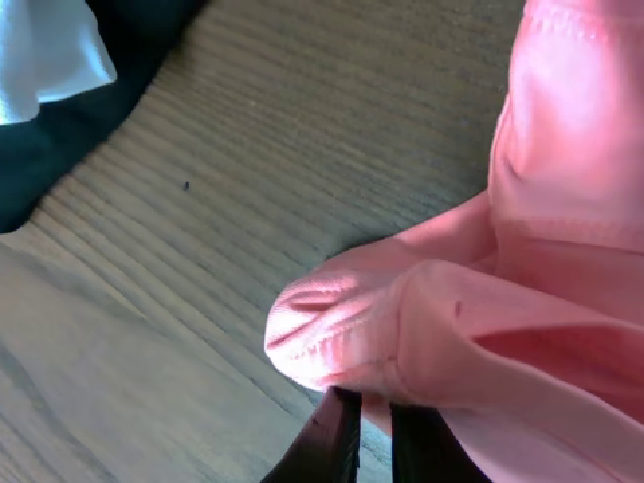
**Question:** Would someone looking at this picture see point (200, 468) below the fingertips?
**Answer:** yes

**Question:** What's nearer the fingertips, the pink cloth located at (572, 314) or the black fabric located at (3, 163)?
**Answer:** pink cloth

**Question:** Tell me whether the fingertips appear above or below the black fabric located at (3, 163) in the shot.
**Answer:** below

